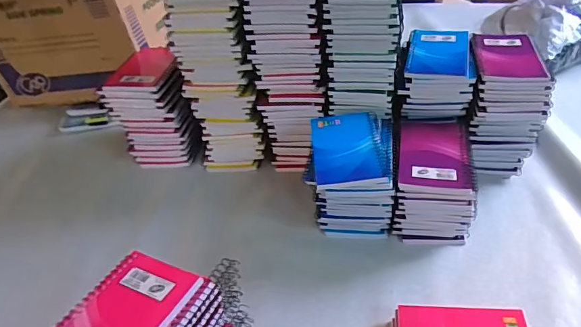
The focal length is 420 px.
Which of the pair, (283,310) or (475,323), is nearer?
(475,323)

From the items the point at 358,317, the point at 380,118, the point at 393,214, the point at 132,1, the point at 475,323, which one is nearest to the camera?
the point at 475,323

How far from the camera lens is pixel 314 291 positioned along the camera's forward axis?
50.4 centimetres

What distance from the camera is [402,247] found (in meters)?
0.528

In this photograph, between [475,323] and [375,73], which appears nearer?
[475,323]

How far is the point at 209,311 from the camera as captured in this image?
391 millimetres

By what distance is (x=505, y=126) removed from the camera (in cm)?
55.1

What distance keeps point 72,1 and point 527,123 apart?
2.411ft

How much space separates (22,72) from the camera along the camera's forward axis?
82.2 centimetres

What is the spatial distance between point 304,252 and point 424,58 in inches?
12.28

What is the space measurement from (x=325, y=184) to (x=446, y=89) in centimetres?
21.8

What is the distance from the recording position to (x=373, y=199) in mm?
494

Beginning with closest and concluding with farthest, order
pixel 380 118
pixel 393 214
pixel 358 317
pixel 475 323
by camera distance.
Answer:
pixel 475 323, pixel 358 317, pixel 393 214, pixel 380 118

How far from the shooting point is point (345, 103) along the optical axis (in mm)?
589

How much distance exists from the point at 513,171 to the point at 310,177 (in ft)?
1.083

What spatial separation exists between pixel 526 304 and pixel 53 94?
87.5cm

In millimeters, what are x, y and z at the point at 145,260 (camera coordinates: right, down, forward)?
(-136, 93, 419)

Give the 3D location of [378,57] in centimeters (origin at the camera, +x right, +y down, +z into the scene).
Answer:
(11.6, -13.8, 53.6)

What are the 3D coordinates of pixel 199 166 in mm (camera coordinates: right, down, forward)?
(-147, 5, 718)

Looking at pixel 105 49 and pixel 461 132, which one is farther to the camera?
pixel 105 49

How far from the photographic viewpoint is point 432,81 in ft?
1.761

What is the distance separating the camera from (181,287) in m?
0.382

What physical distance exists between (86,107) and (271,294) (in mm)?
591
